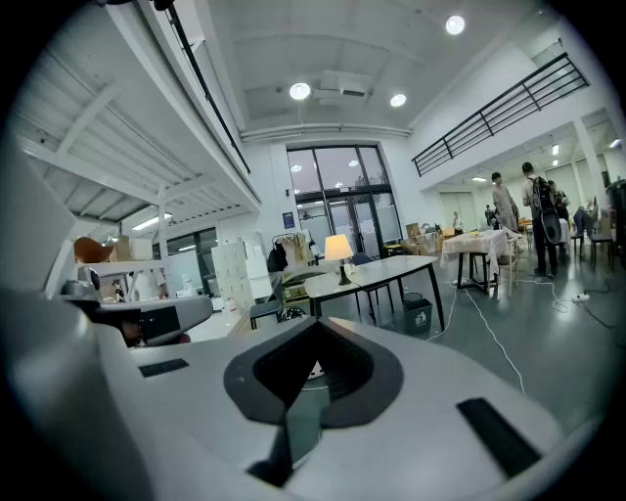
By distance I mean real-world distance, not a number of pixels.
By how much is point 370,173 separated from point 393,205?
1.465 metres

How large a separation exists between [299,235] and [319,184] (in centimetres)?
196.3

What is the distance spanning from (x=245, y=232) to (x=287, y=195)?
162.6 centimetres

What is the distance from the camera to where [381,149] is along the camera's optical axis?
4796 mm

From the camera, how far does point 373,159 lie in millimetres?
5018

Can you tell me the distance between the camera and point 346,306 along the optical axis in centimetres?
224.1

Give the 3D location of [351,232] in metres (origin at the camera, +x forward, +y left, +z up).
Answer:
(4.690, -1.117, 0.402)

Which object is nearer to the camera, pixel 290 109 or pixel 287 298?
pixel 287 298

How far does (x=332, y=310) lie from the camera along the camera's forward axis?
222.2cm

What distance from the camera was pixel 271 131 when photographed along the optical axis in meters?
3.803

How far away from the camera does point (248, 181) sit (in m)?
2.800

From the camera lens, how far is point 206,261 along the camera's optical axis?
159.90 inches

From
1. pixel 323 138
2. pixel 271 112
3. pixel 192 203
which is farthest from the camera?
pixel 323 138

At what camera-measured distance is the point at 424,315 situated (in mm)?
1146

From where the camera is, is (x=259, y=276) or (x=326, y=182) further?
(x=326, y=182)

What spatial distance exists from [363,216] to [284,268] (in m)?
3.047

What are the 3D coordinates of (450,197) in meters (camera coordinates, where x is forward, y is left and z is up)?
(4.951, -5.798, 2.073)

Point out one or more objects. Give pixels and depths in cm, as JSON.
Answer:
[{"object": "lamp", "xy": [339, 255], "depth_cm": 100.0}]
